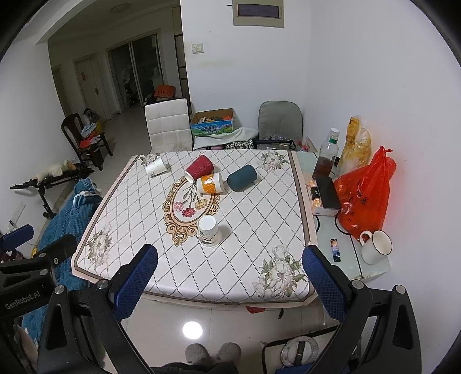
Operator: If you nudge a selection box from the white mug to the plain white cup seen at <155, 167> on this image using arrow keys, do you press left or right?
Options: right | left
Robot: left
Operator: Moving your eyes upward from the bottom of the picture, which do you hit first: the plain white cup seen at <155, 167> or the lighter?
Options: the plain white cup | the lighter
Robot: the lighter
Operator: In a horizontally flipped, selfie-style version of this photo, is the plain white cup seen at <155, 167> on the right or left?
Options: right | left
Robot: right
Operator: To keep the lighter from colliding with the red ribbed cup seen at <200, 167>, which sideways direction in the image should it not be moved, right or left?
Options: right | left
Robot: left
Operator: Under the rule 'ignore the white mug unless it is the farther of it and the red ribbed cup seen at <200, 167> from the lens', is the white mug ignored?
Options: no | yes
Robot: yes
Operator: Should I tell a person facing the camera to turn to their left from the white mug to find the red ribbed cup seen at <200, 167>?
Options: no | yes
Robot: no
